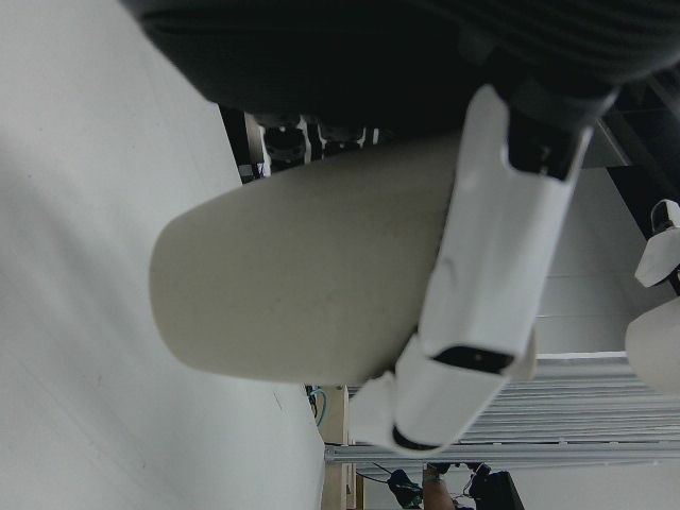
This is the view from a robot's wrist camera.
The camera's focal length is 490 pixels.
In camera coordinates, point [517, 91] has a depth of 8 centimeters.
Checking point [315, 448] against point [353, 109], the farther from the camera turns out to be point [315, 448].
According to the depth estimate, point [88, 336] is 32 centimeters from the camera.
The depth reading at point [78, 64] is 33 centimeters.
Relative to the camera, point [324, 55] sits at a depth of 9 centimeters.
